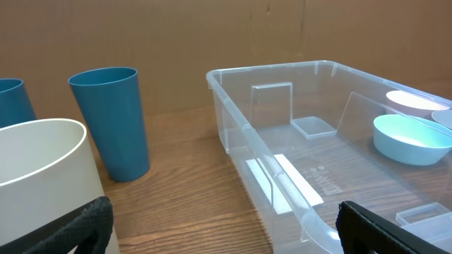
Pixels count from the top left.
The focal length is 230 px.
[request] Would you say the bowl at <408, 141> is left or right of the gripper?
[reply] Right
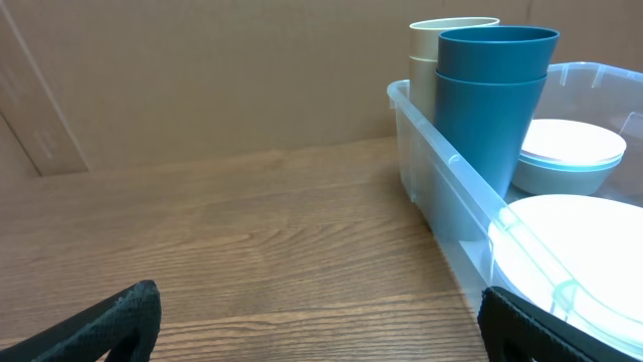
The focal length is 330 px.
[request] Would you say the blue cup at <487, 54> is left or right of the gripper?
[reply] Right
